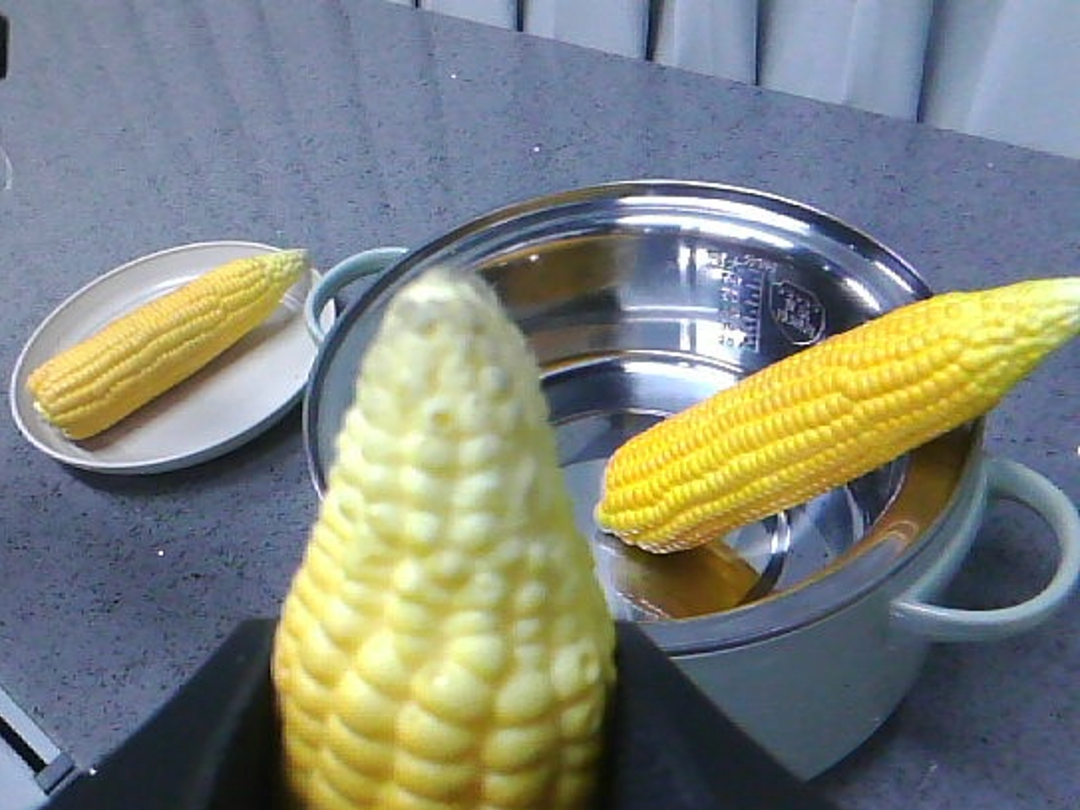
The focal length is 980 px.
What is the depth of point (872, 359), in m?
0.30
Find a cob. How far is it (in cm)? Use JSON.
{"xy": [438, 657], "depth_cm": 8.9}
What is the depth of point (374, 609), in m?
0.09
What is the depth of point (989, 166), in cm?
60.4
